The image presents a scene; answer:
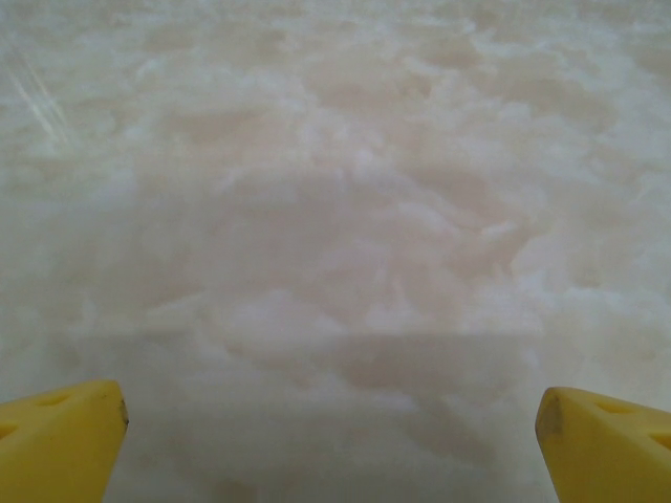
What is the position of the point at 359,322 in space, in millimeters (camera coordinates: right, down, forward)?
(11, 24, 146)

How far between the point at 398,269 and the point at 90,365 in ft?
0.370

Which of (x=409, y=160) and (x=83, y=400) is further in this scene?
(x=409, y=160)

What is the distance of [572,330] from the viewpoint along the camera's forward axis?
14.6 centimetres

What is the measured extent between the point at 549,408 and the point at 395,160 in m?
0.133

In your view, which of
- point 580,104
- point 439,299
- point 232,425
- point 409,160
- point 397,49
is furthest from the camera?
point 397,49

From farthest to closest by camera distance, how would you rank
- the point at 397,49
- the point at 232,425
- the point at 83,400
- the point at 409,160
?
the point at 397,49, the point at 409,160, the point at 232,425, the point at 83,400

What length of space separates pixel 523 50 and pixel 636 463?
0.849 ft

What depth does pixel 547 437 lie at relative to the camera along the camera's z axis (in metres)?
0.089

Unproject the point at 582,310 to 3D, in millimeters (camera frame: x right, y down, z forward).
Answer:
(94, 21, 151)

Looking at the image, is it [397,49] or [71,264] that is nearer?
[71,264]

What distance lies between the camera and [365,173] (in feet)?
0.620

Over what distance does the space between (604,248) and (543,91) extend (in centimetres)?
10.9

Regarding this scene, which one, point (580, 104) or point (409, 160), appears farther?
point (580, 104)

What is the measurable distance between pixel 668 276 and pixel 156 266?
20.0 cm

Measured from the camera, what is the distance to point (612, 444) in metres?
0.069

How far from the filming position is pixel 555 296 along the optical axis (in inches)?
6.07

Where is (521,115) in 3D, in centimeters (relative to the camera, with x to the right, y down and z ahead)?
(10.2, -7.4, 21.6)

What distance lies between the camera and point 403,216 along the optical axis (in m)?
0.175

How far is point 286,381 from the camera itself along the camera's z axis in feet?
0.439

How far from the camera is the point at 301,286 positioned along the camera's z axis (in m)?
0.154

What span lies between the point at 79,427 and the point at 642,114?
0.280 metres

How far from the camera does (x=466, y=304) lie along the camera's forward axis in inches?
5.96
